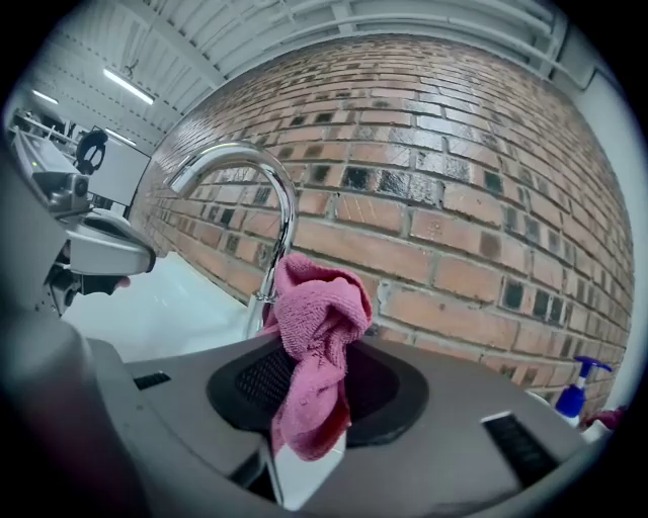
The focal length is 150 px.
Tell me: the point at (x=195, y=218) or the pink cloth, which is nearer the camera? The pink cloth
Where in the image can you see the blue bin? There isn't a blue bin in this view.
What's the 3D distance the faucet @ (x=287, y=210) to the point at (x=310, y=376)? 16.4 centimeters
